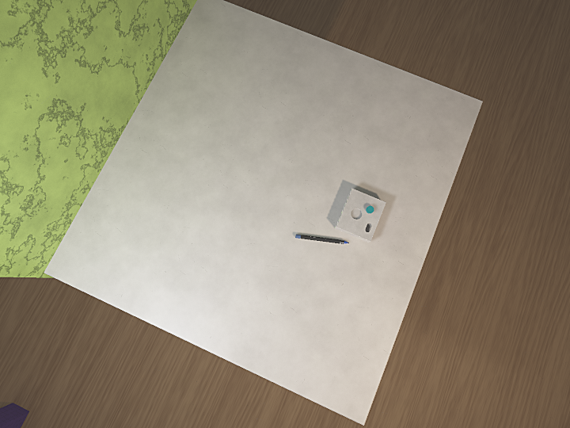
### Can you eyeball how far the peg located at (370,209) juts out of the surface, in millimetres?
7 mm.

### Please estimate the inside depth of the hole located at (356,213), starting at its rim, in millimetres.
4 mm.

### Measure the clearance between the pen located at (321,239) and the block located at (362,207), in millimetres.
16 mm.

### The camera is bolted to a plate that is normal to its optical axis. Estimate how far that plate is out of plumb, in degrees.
79 degrees.

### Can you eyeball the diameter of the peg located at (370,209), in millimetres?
15 mm.

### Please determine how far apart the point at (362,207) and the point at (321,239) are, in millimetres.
104 mm.

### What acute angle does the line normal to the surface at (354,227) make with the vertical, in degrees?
0 degrees.

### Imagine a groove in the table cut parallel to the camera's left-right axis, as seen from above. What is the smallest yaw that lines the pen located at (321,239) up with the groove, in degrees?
7 degrees.

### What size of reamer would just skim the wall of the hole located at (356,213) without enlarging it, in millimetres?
22 mm.

